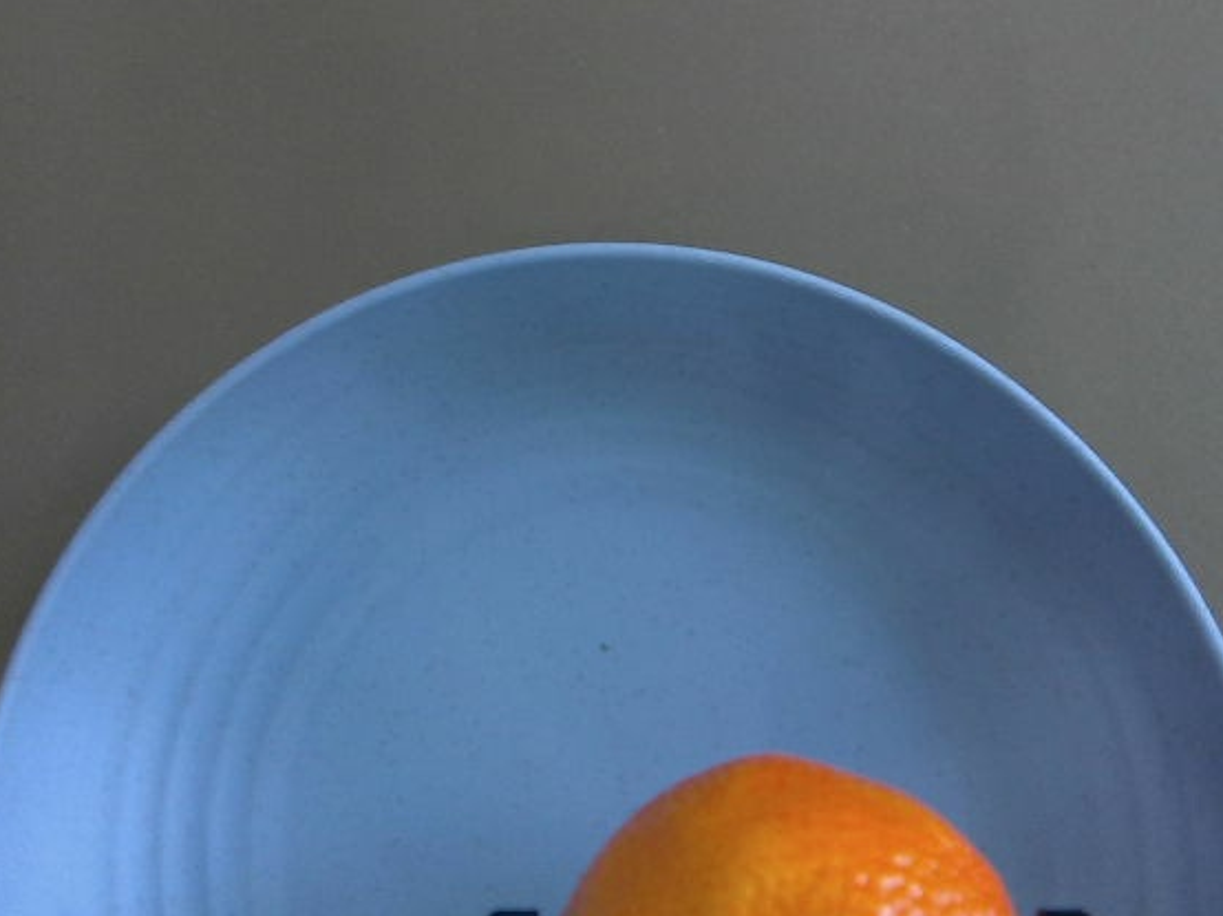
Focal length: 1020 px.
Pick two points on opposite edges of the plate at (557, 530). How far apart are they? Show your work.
Physical span ~ 19.7 cm
Edge pixels: (51, 581), (1188, 581)
Span in pixels = 1188 - 51 = 1137 px
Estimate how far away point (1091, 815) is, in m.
0.185
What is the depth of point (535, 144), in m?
0.216
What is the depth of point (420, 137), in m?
0.218
